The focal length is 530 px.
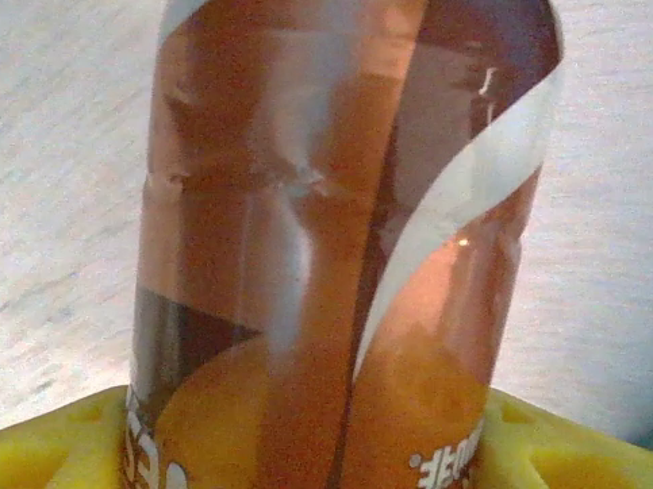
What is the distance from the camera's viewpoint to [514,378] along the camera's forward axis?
282 millimetres

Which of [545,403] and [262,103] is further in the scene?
[545,403]

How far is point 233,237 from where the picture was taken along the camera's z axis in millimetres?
63

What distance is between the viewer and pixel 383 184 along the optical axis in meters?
0.06

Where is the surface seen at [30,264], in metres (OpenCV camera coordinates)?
(-0.105, 0.007, 0.180)

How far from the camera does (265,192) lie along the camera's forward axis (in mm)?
62

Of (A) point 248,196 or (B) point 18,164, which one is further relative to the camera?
(B) point 18,164

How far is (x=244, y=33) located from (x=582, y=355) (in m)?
0.30

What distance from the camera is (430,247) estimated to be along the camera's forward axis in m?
0.07

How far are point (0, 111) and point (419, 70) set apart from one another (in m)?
0.17

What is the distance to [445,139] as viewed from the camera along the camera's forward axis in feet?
0.21

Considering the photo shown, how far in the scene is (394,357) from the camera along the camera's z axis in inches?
2.56

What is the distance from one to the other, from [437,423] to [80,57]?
0.591 ft

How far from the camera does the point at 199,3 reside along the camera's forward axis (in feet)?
0.21

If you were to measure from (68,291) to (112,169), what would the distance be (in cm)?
4.8

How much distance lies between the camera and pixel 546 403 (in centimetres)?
29.2

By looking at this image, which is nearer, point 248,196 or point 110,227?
point 248,196

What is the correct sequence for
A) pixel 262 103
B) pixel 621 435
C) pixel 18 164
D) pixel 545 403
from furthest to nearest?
1. pixel 621 435
2. pixel 545 403
3. pixel 18 164
4. pixel 262 103

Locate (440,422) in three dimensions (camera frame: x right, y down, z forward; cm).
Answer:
(1.5, 2.3, 7.0)

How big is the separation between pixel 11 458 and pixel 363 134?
0.209ft

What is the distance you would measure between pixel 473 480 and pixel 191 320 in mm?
51

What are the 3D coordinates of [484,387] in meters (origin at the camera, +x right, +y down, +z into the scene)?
(0.022, 0.020, 0.075)

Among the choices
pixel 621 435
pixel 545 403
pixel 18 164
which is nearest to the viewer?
pixel 18 164
